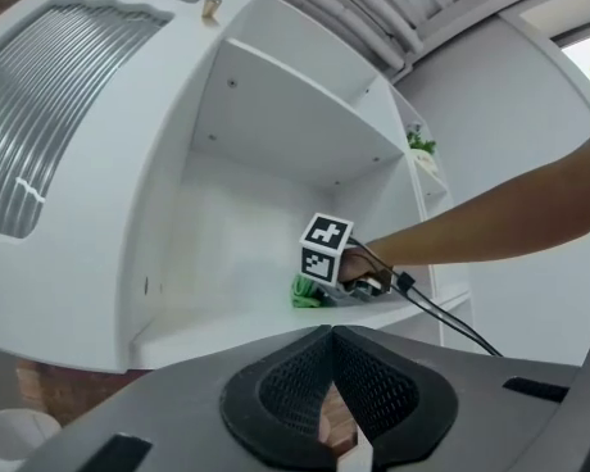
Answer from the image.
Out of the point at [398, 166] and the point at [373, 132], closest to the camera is the point at [373, 132].
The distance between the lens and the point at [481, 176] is 62.6 centimeters.
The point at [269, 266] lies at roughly 40.6 centimeters from the camera.
